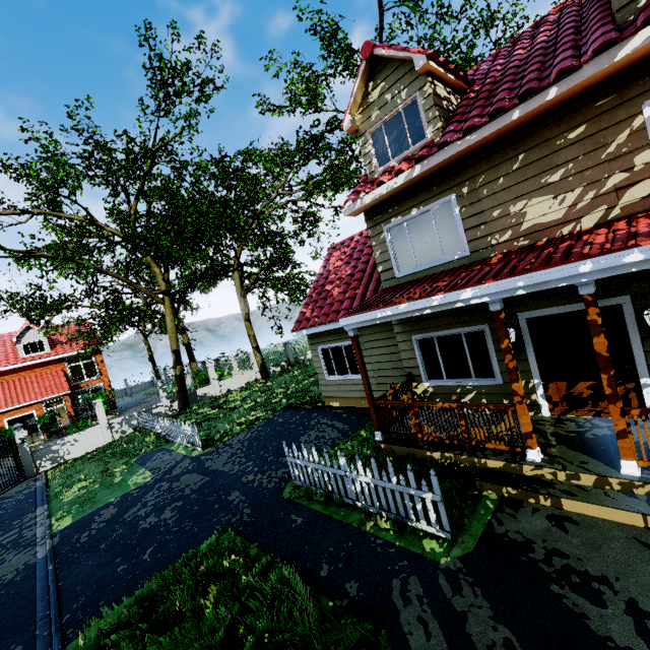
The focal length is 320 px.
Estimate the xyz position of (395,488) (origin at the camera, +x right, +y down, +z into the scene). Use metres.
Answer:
(1.16, 2.69, 5.36)

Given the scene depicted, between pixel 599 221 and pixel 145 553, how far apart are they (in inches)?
421

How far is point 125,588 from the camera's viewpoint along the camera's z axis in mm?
5852

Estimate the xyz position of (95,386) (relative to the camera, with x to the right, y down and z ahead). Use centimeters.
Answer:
(-2046, 549, 2903)

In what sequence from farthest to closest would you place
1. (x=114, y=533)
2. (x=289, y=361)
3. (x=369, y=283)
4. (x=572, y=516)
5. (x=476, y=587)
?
(x=289, y=361)
(x=369, y=283)
(x=114, y=533)
(x=572, y=516)
(x=476, y=587)

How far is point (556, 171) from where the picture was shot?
5852 mm

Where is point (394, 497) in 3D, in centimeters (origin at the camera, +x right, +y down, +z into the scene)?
(133, 328, 620)

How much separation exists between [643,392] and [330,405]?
10082 mm

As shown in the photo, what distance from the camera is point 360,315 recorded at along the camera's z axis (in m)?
7.21

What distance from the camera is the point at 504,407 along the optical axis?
562 centimetres

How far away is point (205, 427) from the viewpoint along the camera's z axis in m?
14.4

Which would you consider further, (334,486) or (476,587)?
(334,486)

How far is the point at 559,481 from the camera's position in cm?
505

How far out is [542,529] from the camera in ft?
14.9

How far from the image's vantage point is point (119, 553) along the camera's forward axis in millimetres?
7020

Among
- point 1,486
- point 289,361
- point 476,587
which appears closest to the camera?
point 476,587

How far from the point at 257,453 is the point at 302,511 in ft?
13.3

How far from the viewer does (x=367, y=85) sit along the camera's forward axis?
8.10 meters

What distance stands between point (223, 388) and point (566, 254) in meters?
21.7

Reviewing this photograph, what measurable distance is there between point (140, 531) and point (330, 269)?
34.8 feet

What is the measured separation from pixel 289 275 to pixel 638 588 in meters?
20.0

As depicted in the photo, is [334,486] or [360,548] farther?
[334,486]

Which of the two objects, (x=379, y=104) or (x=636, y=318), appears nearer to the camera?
(x=636, y=318)
